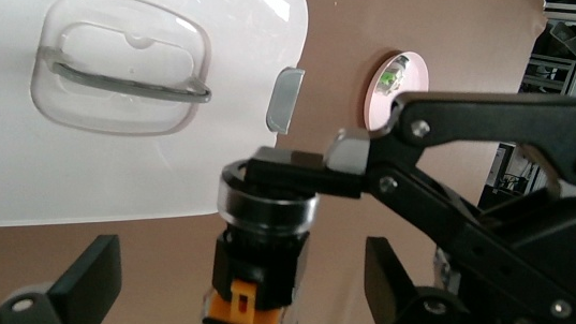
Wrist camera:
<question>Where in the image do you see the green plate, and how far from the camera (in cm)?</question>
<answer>Not in the image.</answer>
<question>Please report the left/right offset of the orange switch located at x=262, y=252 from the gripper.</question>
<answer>Right 0.8 cm.</answer>
